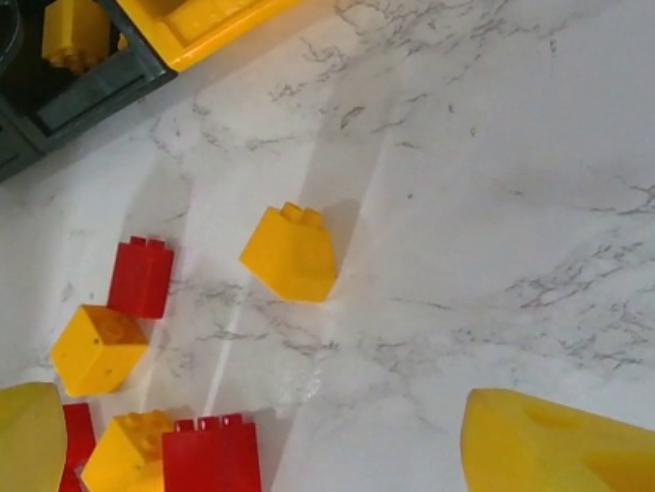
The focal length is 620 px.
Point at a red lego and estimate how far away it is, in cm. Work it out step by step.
Position in the image: (213, 484)
Opposite edges: (163, 477), (259, 466)
Apparent size = sqrt((259 - 163)^2 + (477 - 466)^2) = 97 px
True size ≈ 4.4 cm
Distance = focal length * true size / apparent size = 620 * 4.4 / 97 = 28.1 cm
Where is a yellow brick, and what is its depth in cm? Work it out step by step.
Position in the image: (101, 343)
Opposite edges: (67, 393), (123, 313)
Apparent size = sqrt((123 - 67)^2 + (393 - 313)^2) = 98 px
True size ≈ 5.1 cm
Distance = focal length * true size / apparent size = 620 * 5.1 / 98 = 32.3 cm
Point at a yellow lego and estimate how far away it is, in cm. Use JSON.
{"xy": [123, 473], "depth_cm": 29.4}
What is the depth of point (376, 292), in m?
0.267
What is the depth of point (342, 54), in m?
0.303
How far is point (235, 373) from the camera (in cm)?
30.5
